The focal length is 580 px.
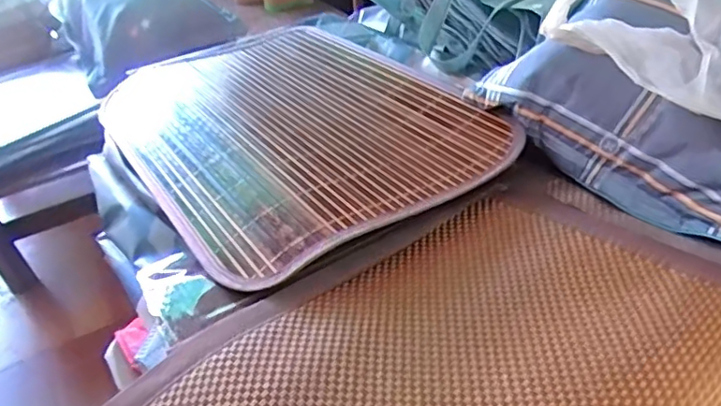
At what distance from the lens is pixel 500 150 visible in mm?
666

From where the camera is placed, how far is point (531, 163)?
696mm

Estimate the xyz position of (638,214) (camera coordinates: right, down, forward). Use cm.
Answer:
(30.1, 1.3, 62.6)

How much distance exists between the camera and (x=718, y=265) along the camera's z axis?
1.718 feet

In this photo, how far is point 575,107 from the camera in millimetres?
639

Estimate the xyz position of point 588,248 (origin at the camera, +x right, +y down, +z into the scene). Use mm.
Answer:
(220, 44, 557)

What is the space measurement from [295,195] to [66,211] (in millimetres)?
1251

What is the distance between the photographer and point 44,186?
4.701ft

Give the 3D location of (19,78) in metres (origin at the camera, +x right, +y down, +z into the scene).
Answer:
(-1.044, -0.382, 1.766)

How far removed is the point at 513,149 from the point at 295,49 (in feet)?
1.82

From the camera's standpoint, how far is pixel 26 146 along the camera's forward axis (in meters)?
1.38

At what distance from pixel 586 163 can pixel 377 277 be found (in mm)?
279

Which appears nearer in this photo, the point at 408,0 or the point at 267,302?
the point at 267,302

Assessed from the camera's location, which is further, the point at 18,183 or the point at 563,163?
the point at 18,183

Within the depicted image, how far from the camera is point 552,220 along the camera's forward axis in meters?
0.59

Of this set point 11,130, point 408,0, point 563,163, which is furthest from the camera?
point 11,130

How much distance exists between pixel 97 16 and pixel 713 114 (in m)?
1.49

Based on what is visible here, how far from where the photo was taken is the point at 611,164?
0.63 meters

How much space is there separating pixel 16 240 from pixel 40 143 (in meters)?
0.42

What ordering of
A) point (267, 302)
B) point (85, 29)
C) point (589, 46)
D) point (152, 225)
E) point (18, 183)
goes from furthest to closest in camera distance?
point (85, 29)
point (18, 183)
point (152, 225)
point (589, 46)
point (267, 302)

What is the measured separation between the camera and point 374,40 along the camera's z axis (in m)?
0.98

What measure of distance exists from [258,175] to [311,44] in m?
0.48

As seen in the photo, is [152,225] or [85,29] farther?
[85,29]
